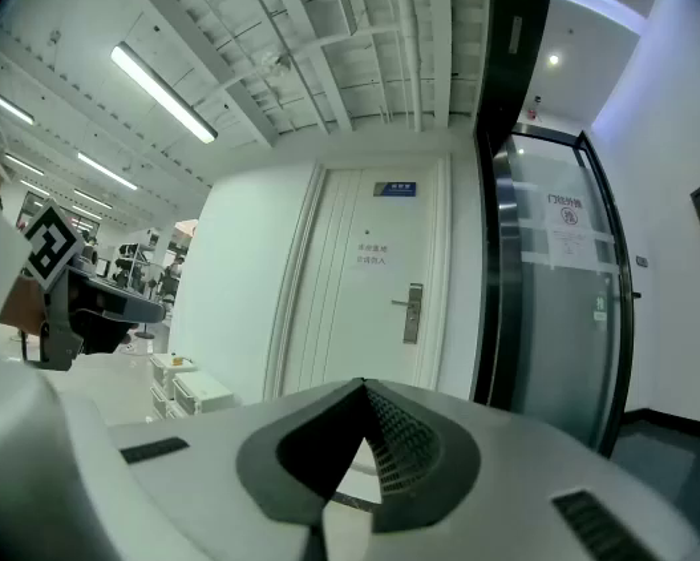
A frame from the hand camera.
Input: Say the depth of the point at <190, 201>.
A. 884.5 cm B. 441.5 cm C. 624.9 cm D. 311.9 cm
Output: D
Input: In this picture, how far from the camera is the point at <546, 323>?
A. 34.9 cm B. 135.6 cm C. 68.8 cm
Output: C
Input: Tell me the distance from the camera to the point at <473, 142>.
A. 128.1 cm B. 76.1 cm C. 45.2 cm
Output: A
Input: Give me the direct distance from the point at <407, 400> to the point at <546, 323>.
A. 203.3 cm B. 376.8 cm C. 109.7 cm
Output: C
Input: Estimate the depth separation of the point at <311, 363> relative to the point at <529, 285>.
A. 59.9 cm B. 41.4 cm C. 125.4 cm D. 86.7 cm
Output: B
